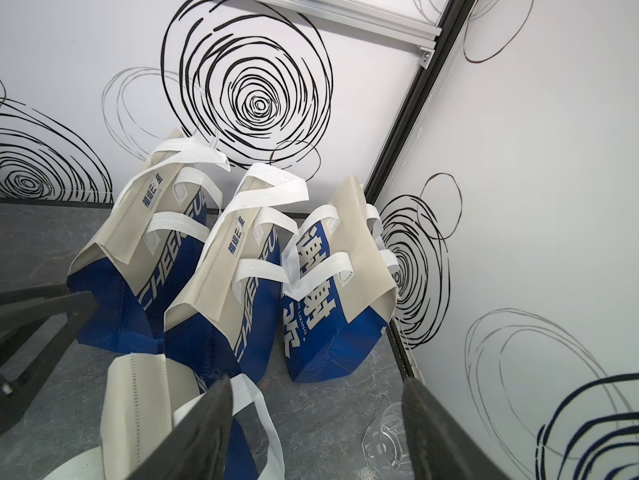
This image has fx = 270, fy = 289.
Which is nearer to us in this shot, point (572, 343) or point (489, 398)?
point (572, 343)

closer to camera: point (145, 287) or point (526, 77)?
point (145, 287)

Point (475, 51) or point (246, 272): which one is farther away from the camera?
point (475, 51)

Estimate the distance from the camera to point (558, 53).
0.327 meters

